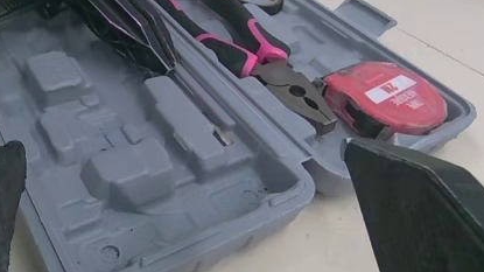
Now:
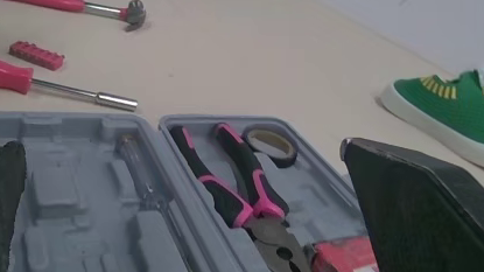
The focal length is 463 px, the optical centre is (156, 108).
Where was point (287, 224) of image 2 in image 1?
[290, 65]
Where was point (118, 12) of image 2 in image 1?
out of view
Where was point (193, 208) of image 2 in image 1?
[199, 66]
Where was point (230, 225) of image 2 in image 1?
[239, 76]
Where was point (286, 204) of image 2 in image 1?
[287, 46]
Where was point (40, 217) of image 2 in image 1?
[47, 105]
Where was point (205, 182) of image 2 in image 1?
[203, 40]
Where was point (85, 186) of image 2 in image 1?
[83, 66]
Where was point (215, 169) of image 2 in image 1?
[208, 27]
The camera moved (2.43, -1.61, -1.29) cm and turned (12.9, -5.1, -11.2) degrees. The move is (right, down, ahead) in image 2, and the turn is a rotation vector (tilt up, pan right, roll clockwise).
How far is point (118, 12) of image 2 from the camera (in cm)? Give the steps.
In image 1: out of view, so can't triangulate
Estimated depth: about 55.9 cm
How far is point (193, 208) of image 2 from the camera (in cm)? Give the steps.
In image 1: (199, 66)
Lens distortion: small
Corrected for the turn = (199, 66) rotated by (-12.9, 5.1, 11.2) degrees = (239, 184)
Disparity in x = 239 - 193 = 46 px
Pixels from centre = 239 - 156 = 83 px
Depth = (focal length * move right - pixels from centre * move ahead) / disparity = (463 * 2.43 - 83 * (-1.29)) / 46 = (1125.09 - (-107.07)) / 46 = 1232.16 / 46 = 26.8 cm
